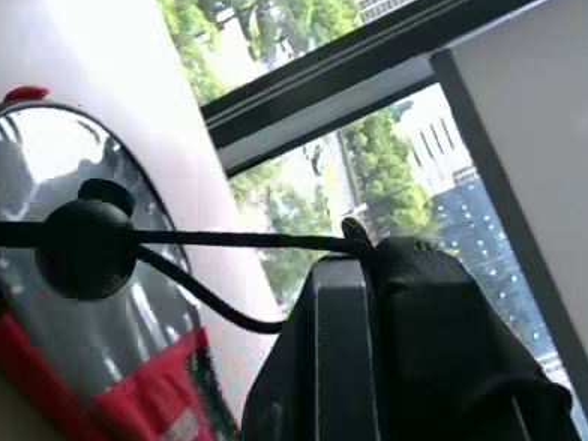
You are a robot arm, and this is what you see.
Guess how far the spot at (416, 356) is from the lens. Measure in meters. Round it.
0.06 m
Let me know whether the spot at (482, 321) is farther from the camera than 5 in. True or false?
false
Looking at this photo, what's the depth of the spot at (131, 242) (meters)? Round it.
0.13 m
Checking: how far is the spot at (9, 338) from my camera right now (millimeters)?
248 mm
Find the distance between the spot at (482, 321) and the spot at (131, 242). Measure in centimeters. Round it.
9 cm
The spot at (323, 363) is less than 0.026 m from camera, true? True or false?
false
